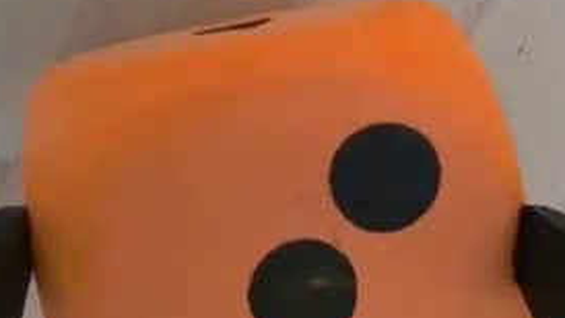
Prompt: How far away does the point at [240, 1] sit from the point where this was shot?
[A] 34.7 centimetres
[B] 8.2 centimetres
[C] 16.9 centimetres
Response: C

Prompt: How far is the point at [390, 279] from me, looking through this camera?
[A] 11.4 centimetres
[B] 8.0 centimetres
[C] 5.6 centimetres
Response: A

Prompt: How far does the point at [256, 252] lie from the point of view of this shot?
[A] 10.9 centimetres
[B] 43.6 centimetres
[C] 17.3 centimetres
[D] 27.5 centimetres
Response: A

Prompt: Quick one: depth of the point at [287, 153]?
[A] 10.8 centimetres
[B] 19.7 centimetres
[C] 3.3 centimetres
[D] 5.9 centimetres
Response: A

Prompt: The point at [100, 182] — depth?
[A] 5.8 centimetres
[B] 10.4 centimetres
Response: B

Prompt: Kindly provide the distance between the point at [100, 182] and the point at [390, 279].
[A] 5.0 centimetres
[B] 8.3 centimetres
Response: A

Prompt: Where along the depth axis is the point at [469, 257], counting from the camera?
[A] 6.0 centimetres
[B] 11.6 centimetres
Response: B

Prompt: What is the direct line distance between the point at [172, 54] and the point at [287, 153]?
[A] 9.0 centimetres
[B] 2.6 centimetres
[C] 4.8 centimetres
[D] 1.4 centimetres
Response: B

